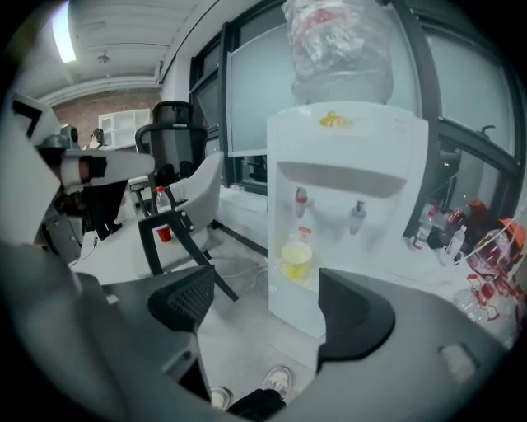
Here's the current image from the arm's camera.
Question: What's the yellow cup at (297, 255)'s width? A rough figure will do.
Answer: 7 cm

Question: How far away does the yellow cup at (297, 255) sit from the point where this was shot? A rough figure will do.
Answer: 30 cm

